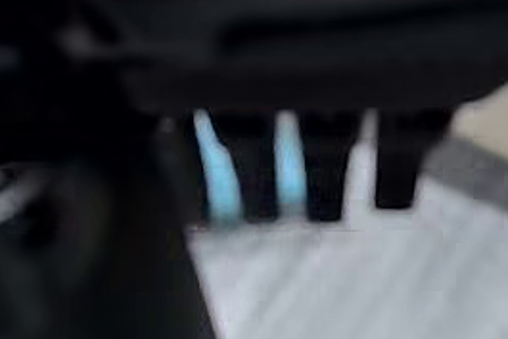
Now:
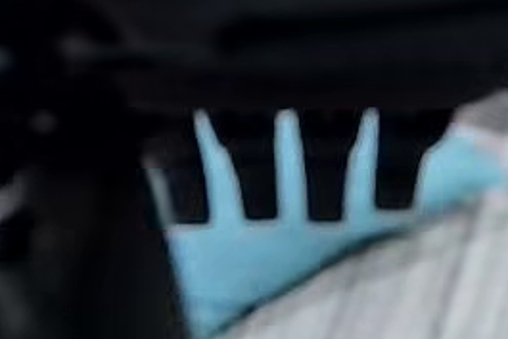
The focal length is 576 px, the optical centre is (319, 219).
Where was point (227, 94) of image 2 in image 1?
on the gripper
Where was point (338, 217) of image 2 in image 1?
on the gripper
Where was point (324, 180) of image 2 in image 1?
on the gripper
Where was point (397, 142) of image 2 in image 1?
on the gripper
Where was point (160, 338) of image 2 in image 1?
on the gripper
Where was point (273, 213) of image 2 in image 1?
on the gripper
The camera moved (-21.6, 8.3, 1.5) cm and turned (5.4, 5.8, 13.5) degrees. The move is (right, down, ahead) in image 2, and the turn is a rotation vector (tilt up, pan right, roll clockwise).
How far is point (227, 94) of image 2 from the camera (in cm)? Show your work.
Same point in image 1: it moves with the camera, so can't triangulate
Depth by eye: about 6.5 cm
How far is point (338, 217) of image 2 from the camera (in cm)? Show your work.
Same point in image 1: it moves with the camera, so can't triangulate
Depth by eye: about 14.5 cm
